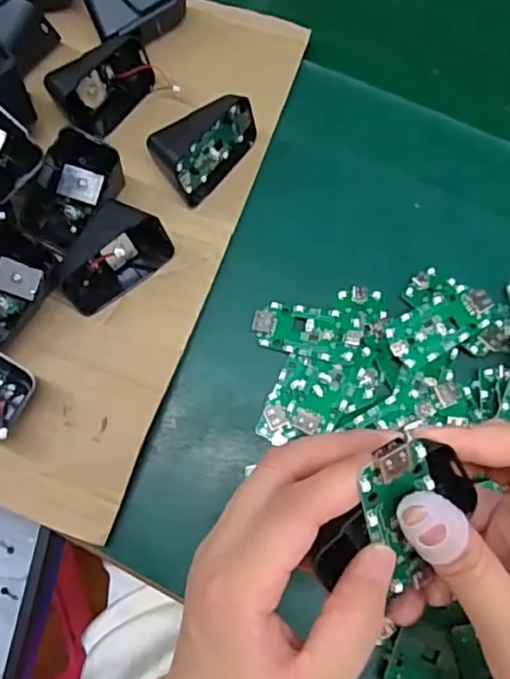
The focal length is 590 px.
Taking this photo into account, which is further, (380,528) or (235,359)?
(235,359)

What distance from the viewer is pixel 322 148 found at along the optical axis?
400 millimetres

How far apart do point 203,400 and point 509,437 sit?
0.185 metres

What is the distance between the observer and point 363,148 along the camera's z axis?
1.310 ft

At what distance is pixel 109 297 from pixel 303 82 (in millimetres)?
199

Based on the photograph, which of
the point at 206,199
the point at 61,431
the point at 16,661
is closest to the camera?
the point at 61,431

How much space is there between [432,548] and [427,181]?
0.846 ft

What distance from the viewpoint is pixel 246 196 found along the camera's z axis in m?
0.388

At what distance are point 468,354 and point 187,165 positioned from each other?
0.669 ft

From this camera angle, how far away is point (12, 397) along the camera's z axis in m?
0.341

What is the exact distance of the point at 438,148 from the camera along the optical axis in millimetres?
389

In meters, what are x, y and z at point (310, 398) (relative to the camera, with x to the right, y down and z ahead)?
(0.032, 0.034, 0.343)

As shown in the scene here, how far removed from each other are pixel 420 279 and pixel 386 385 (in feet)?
0.237

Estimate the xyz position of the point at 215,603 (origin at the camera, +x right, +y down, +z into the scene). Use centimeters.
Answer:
(-1.3, 8.7, 19.5)

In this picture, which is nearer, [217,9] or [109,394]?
[109,394]

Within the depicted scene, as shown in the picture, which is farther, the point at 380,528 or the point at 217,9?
the point at 217,9

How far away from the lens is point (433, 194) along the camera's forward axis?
386mm

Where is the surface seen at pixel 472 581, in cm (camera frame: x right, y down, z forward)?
(7.5, 8.4, 20.6)

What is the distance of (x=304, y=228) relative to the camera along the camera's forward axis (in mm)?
389

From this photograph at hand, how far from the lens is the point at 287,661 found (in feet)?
0.650

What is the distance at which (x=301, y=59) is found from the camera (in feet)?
1.337

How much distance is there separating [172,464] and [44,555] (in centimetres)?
23.5

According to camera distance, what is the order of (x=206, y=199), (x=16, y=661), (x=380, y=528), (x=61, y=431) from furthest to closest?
(x=16, y=661)
(x=206, y=199)
(x=61, y=431)
(x=380, y=528)
